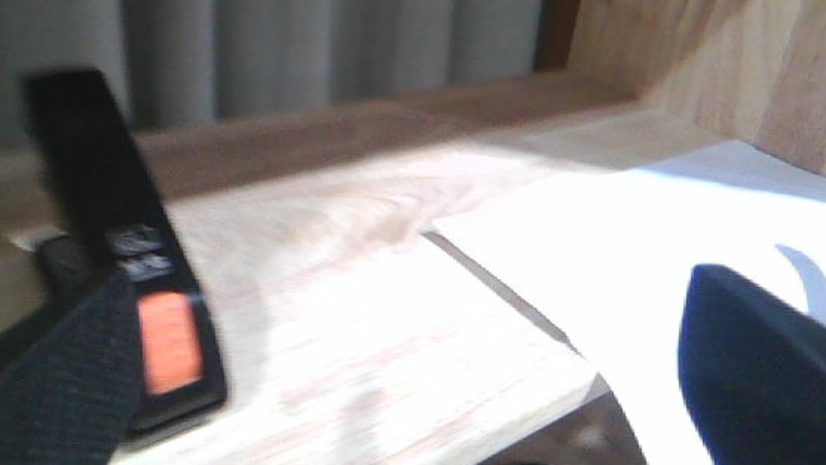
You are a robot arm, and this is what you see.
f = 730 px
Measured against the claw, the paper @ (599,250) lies right.
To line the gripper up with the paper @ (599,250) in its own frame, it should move 10.3 centimetres right and 12.8 centimetres down.
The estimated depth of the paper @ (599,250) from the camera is 38.5 centimetres.
